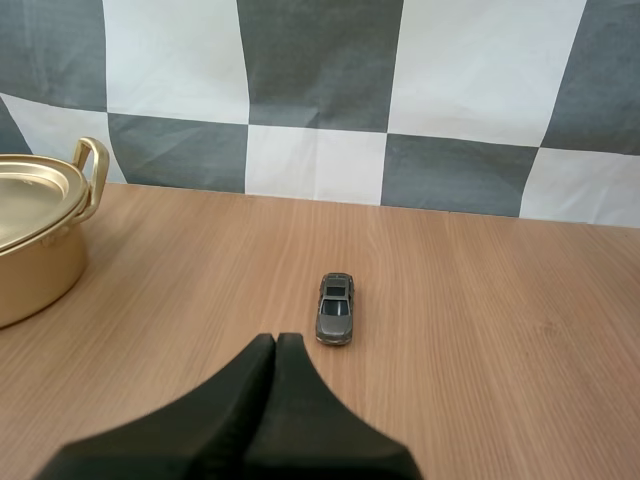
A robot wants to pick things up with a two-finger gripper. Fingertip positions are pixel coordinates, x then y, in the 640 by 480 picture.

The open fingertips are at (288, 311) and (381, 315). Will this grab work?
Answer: Yes

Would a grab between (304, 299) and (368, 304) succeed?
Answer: Yes

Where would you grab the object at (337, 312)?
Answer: [[304, 310], [366, 316]]

